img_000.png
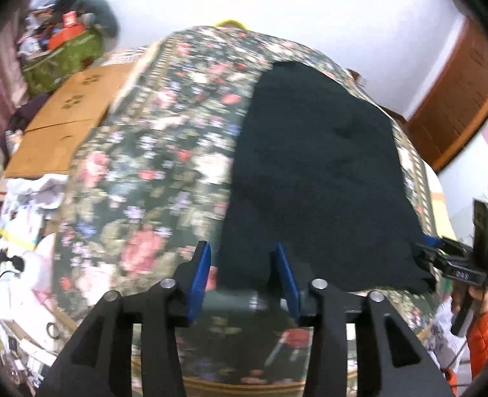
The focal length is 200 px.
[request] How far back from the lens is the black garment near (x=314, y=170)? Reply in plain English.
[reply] The camera is 20.7 centimetres from the black garment near (x=314, y=170).
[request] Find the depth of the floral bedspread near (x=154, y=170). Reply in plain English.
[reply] Roughly 25.1 centimetres.
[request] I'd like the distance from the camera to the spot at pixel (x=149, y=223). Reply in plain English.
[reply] 20.0 centimetres or so.
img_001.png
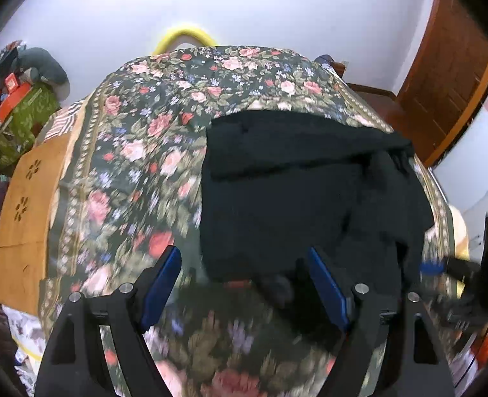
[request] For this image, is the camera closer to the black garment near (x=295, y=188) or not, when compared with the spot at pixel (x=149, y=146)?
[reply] Yes
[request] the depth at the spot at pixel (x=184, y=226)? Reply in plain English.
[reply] Estimated at 19.0 centimetres.
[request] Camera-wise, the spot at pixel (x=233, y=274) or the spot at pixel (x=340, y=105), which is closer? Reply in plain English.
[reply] The spot at pixel (x=233, y=274) is in front.
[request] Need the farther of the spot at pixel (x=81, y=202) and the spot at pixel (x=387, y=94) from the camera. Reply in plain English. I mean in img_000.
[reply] The spot at pixel (x=387, y=94) sits farther back.
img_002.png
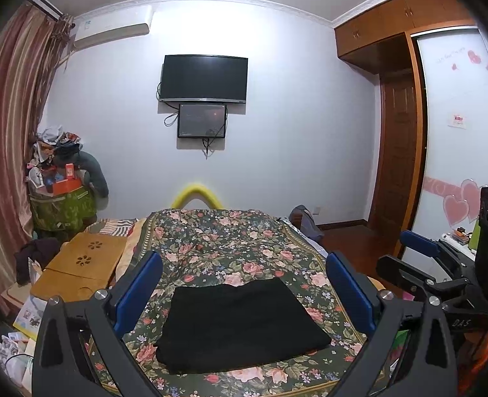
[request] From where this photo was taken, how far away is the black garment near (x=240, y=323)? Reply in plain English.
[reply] Roughly 33.4 centimetres from the viewpoint.
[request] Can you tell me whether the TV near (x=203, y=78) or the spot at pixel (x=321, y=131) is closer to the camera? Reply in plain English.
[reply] The TV near (x=203, y=78), I think.
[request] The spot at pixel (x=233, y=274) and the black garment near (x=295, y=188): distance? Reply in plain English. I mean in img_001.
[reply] Roughly 9.8 centimetres in a straight line.
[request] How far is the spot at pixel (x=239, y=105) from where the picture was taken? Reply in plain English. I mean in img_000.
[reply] 29.0 centimetres, roughly.
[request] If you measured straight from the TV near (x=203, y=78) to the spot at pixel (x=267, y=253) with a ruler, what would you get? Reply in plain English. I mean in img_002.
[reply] approx 144.6 centimetres
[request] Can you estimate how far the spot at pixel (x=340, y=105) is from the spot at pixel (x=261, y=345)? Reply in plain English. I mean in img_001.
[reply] Approximately 49.3 centimetres.
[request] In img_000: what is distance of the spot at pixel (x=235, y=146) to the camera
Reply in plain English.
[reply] It's about 23.9 centimetres away.
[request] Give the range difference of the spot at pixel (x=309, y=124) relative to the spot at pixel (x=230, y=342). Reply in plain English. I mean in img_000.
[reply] 14.2 centimetres more distance.
